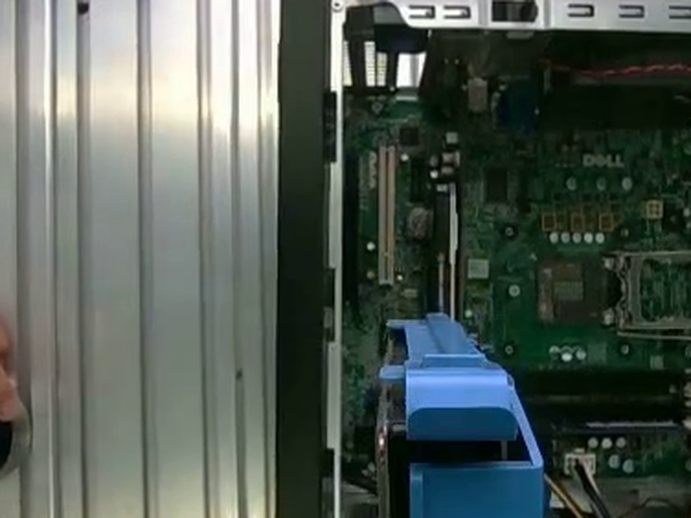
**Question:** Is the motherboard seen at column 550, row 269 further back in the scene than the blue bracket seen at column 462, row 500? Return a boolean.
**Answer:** True

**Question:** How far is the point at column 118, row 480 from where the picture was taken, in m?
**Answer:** 0.485

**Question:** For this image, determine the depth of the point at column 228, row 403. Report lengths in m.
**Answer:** 0.482

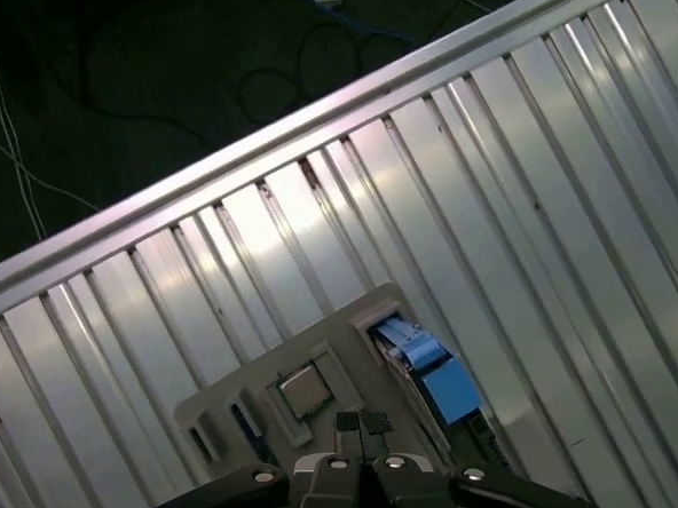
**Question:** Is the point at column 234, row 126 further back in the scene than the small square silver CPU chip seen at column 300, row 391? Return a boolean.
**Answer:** True

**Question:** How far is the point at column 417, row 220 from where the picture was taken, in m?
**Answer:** 0.386

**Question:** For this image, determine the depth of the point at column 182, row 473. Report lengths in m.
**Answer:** 0.365

